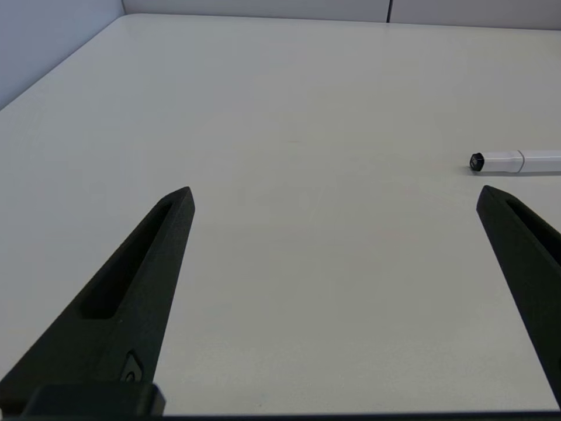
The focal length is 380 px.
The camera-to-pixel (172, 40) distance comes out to 55.6cm.
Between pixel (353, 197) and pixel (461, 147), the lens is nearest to pixel (353, 197).
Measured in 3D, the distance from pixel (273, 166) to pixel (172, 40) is 35.4cm.
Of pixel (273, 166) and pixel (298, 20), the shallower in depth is pixel (273, 166).
